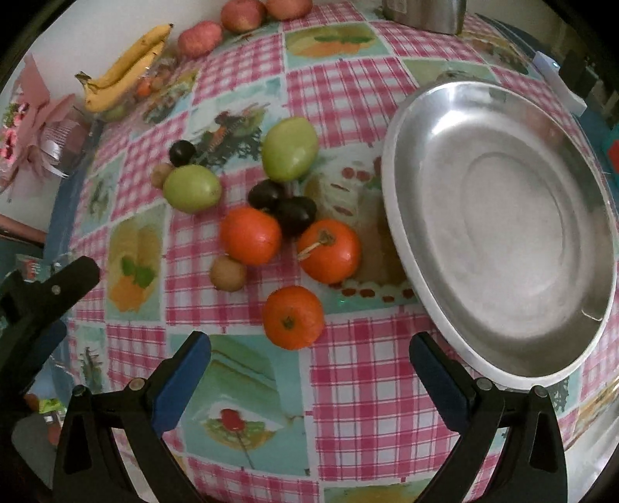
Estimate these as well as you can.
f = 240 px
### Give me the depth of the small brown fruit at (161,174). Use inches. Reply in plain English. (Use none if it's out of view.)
About 7.3 inches from the camera.

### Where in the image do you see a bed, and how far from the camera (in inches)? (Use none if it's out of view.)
none

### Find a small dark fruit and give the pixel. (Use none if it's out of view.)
(182,152)

